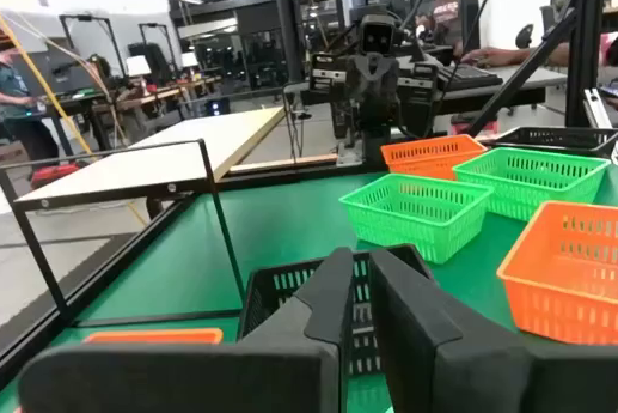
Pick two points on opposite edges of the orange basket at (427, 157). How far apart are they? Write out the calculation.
Physical span ≈ 14.1 cm
Edges: (388, 166), (479, 154)
Apparent span = √((479 - 388)² + (166 - 154)²) = 92 px
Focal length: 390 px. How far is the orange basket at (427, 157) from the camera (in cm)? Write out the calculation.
Distance = focal length × physical span / apparent span = 390 × 14.1 / 92 = 59.8 cm
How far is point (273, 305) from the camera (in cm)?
37.3
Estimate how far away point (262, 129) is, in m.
0.56
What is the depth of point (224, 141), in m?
0.50
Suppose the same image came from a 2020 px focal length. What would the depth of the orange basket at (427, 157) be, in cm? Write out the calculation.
Distance = focal length × physical span / apparent span = 2020 × 14.1 / 92 = 309.6 cm
